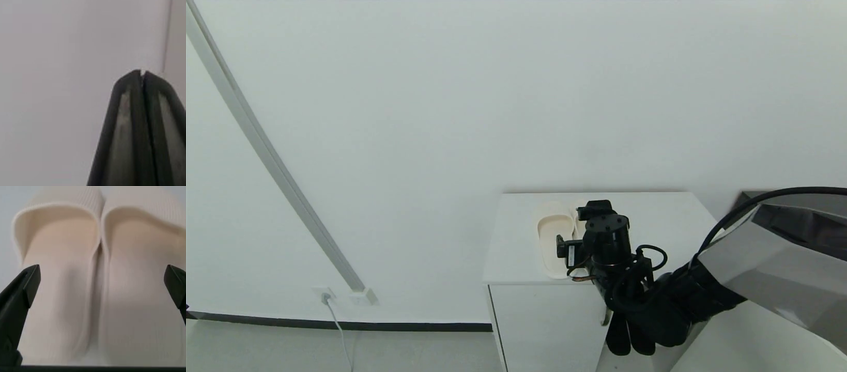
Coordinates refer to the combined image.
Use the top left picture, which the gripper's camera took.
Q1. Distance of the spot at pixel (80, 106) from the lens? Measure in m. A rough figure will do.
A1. 0.86 meters

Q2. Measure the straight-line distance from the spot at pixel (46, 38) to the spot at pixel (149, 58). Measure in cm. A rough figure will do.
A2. 20 centimeters

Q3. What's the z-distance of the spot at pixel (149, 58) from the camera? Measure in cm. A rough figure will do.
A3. 79 centimeters

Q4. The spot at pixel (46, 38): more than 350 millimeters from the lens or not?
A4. yep

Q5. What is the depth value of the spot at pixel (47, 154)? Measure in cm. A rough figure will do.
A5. 97 centimeters

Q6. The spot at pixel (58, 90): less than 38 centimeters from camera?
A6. nope

